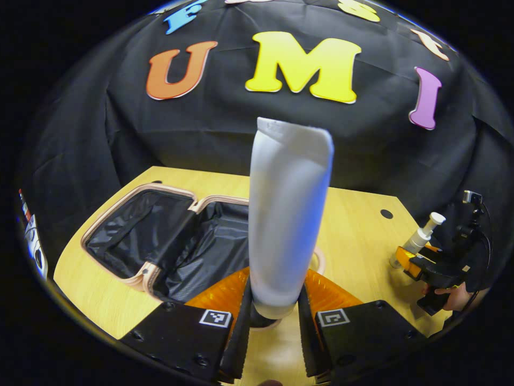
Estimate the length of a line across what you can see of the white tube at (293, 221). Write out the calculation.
Real size: about 3.1 cm
Edge pixels: (249, 216), (319, 225)
Apparent size = sqrt((319 - 249)^2 + (225 - 216)^2) = 71 px
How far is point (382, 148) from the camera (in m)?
0.490
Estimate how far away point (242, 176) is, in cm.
61.0
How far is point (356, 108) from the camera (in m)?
0.421
